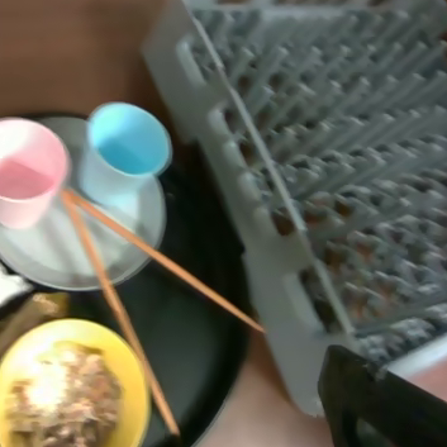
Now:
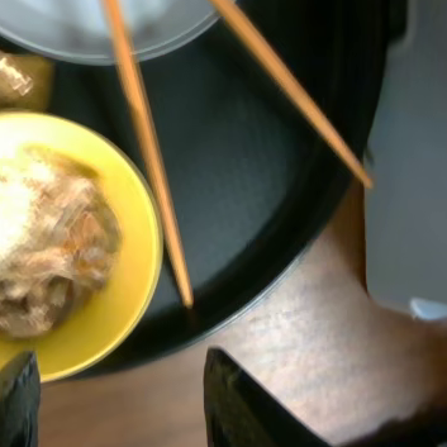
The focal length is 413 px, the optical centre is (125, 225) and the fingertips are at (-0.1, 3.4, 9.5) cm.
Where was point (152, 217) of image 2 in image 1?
[139, 372]
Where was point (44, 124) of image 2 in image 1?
[72, 325]
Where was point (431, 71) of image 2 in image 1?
[265, 263]
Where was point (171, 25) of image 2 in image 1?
[127, 265]
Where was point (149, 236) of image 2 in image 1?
[139, 385]
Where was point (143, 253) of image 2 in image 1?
[137, 397]
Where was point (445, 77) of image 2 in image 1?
[272, 265]
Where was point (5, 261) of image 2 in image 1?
[56, 412]
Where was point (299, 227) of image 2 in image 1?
[230, 367]
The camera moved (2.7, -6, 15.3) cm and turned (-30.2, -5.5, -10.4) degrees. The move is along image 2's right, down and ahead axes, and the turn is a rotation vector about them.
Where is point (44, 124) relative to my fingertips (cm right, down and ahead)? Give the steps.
In image 1: (72, 325)
Lens distortion: small
Corrected for the turn = (72, 325) rotated by (30.2, 5.5, 10.4) degrees = (115, 95)
Disparity in x = 115 − 44 = 71 px
Pixels from centre = 115 − 125 = -10 px
Depth = (focal length × move right − pixels from centre × move ahead) ÷ disparity = (413 × 2.7 − (-10) × 15.3) ÷ 71 = (1115.1 − (-153)) ÷ 71 = 1268.1 ÷ 71 = 17.9 cm
Right of the camera = (x − centre x) × depth ÷ focal length = (44 − 125) × 17.9 ÷ 413 = -3.5 cm
Down from the camera = (y − centre y) × depth ÷ focal length = (124 − 225) × 17.9 ÷ 413 = -4.4 cm
Offset = (right, down, depth) − fingertips = (-3.5, -4.4, 17.9) − (-0.1, 3.4, 9.5) = (-3.4, -7.8, 8.4) cm
Between the fingers? no
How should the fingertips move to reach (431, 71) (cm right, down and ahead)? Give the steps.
In image 1: (265, 263)
Lens distortion: small
Corrected for the turn = (265, 263) rotated by (30.2, 5.5, 10.4) degrees = (336, 65)
Disparity in x = 336 − 431 = -95 px
Pixels from centre = 336 − 125 = 211 px
Depth = (focal length × move right − pixels from centre × move ahead) ÷ disparity = (413 × 2.7 − 211 × 15.3) ÷ (-95) = (1115.1 − 3228.3) ÷ (-95) = -2113.2 ÷ (-95) = 22.2 cm
Right of the camera ≈ 16.7 cm
Down from the camera ≈ -8.4 cm
Offset = (right, down, depth) − fingertips = (16.7, -8.4, 22.2) − (-0.1, 3.4, 9.5) = (16.8, -11.8, 12.7) cm
Between the fingers? no
